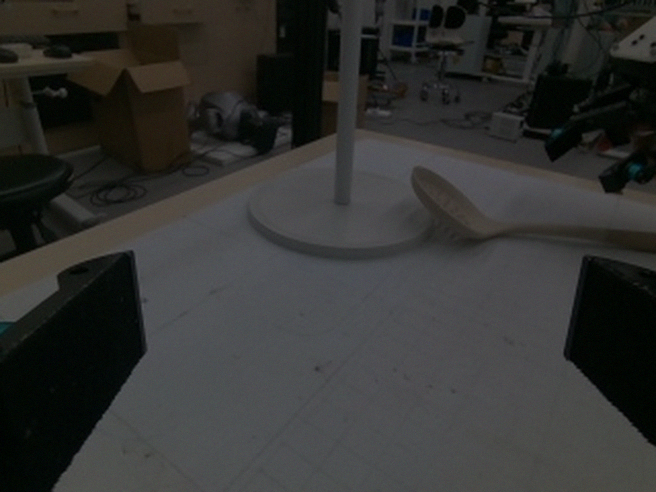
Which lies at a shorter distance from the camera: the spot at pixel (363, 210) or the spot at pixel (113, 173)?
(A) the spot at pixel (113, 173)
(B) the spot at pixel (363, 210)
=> (B)
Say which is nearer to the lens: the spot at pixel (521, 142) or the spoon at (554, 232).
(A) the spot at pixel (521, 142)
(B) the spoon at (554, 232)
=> (B)
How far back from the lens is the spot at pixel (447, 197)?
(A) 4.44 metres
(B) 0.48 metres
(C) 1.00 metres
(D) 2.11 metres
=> (B)
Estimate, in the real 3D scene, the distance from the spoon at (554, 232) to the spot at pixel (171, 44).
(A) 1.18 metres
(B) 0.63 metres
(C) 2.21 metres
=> (C)
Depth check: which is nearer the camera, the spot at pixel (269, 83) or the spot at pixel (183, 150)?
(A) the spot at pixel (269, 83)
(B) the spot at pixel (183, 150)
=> (B)
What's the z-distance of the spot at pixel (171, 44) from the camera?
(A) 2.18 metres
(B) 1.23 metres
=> (A)
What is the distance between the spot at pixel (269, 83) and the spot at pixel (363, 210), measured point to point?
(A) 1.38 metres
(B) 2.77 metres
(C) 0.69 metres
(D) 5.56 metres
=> (B)
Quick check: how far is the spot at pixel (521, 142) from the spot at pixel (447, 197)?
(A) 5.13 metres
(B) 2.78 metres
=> (B)
